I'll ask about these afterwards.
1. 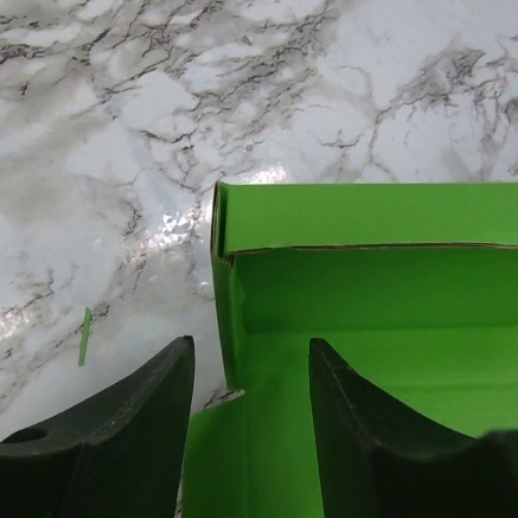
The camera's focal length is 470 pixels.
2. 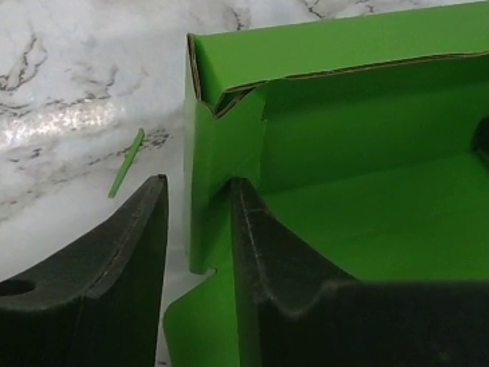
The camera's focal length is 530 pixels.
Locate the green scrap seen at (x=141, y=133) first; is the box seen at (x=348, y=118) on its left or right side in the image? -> right
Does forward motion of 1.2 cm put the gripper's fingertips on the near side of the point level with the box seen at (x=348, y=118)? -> yes
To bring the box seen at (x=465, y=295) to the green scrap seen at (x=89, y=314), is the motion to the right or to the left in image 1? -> left
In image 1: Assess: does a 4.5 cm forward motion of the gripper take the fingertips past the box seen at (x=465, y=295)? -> yes
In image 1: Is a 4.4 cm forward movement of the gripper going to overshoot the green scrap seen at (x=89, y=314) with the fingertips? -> no
